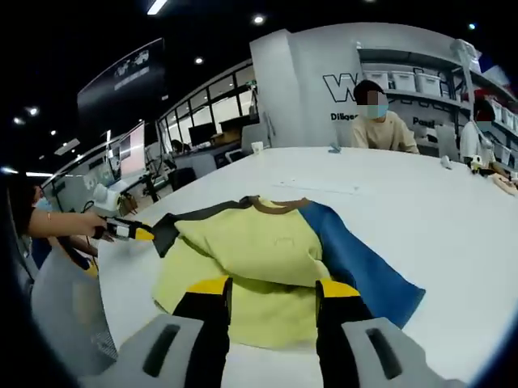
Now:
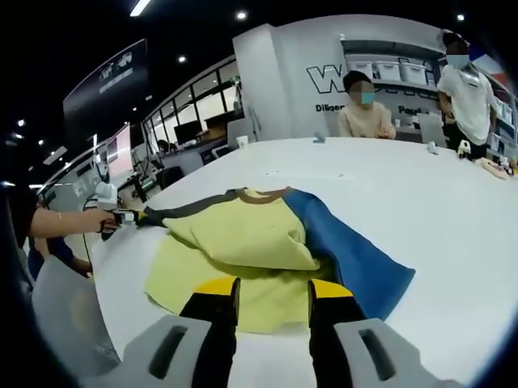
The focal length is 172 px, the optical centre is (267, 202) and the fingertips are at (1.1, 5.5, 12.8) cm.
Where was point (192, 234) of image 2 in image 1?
[204, 240]
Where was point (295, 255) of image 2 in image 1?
[311, 270]
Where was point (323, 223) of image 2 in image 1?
[338, 238]
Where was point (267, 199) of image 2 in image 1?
[282, 209]
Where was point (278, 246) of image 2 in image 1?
[292, 259]
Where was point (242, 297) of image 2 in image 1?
[254, 310]
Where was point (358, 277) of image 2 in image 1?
[372, 296]
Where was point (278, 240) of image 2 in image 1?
[292, 254]
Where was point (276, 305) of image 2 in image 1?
[289, 322]
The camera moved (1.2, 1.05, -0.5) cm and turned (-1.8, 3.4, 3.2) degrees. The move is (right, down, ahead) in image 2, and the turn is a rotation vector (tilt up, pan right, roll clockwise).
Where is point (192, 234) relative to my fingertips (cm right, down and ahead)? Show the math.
Match in image 1: (204, 240)
Lens distortion: small
Corrected for the turn = (204, 240) rotated by (1.8, -3.4, -3.2) degrees = (195, 239)
Disparity in y = 239 - 234 = 5 px, too small to triangulate
Depth ≈ 31.7 cm
Right of the camera ≈ -15.1 cm
Down from the camera ≈ 6.4 cm
From the fingertips = (right, down, depth) - fingertips = (-15.1, 6.4, 31.7) - (1.1, 5.5, 12.8) = (-16.2, 0.9, 18.9) cm
Would the fingertips close on that exact spot? no
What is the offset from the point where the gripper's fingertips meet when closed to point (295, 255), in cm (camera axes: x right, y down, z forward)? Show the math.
Match in image 1: (311, 270)
Lens distortion: too large to triangulate
Depth ≈ 17.4 cm
Right of the camera ≈ 3.0 cm
Down from the camera ≈ 5.6 cm
From the fingertips = (right, down, depth) - fingertips = (3.0, 5.6, 17.4) - (1.1, 5.5, 12.8) = (1.9, 0.1, 4.6) cm
Would the fingertips close on that exact spot? no
